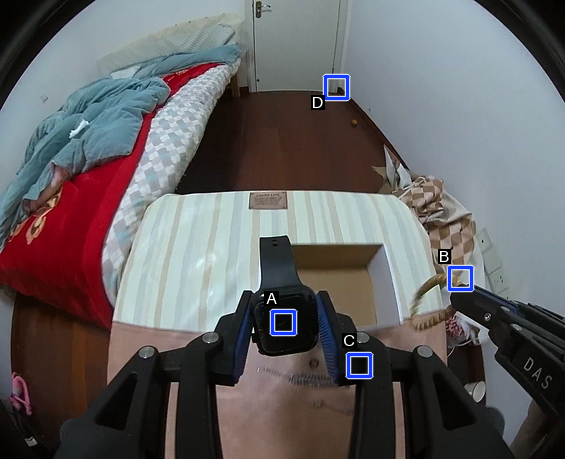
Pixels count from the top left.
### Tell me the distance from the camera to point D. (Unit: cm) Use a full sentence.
In camera coordinates, point D has a depth of 186.8 centimetres.

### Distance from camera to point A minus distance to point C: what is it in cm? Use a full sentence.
The front-to-back separation from point C back to point A is 3.4 centimetres.

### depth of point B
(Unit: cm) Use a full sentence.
As far as I can tell, point B is 61.1 centimetres from the camera.

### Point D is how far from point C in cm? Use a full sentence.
In the real scene, point C and point D are separated by 253.1 centimetres, point to point.

